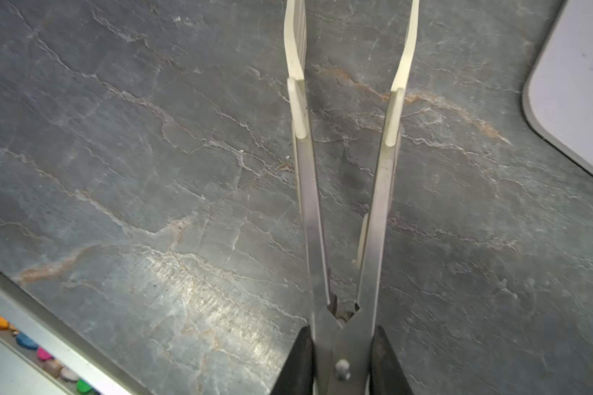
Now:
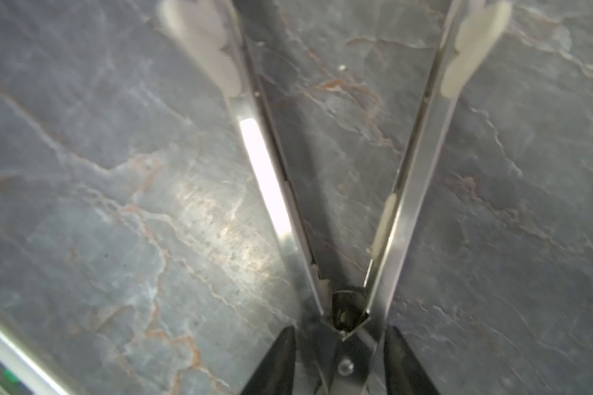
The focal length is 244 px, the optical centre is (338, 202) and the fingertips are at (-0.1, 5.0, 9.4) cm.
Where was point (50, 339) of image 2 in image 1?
[116, 349]
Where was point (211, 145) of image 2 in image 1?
[217, 208]
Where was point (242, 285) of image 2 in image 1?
[242, 289]
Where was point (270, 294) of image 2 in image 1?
[260, 291]
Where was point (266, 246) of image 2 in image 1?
[255, 262]
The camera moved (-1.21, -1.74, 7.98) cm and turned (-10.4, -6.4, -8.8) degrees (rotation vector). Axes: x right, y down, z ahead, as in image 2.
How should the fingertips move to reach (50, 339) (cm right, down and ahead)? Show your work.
In image 1: (116, 349)
Lens distortion: small
With the camera's turn undone = (116, 349) rotated by (10.4, 6.4, 8.8) degrees = (161, 257)
Shift in x = 161 − 50 = 111 px
Pixels from centre = 161 − 338 = -177 px
Depth = (focal length × move right − pixels from centre × move ahead) / shift = (244 × (-1.21) − (-177) × 7.98) / 111 = (-295.24 − (-1412.46)) / 111 = 1117.22 / 111 = 10.1 cm
Right of the camera ≈ -12.0 cm
Down from the camera ≈ 5.3 cm
Offset = (right, down, depth) − fingertips = (-12.0, 5.3, 10.1) − (-0.1, 5.0, 9.4) = (-11.9, 0.3, 0.7) cm
Would the fingertips close on that exact spot? no
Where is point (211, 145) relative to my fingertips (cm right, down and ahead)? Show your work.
In image 1: (217, 208)
Lens distortion: small
With the camera's turn undone = (217, 208) rotated by (10.4, 6.4, 8.8) degrees = (251, 148)
Shift in x = 251 − 211 = 40 px
Pixels from centre = 251 − 338 = -87 px
Depth = (focal length × move right − pixels from centre × move ahead) / shift = (244 × (-1.21) − (-87) × 7.98) / 40 = (-295.24 − (-694.26)) / 40 = 399.02 / 40 = 10.0 cm
Right of the camera = (x − centre x) × depth / focal length = (211 − 338) × 10.0 / 244 = -5.2 cm
Down from the camera = (y − centre y) × depth / focal length = (145 − 202) × 10.0 / 244 = -2.3 cm
Offset = (right, down, depth) − fingertips = (-5.2, -2.3, 10.0) − (-0.1, 5.0, 9.4) = (-5.1, -7.3, 0.6) cm
Would the fingertips close on that exact spot? no
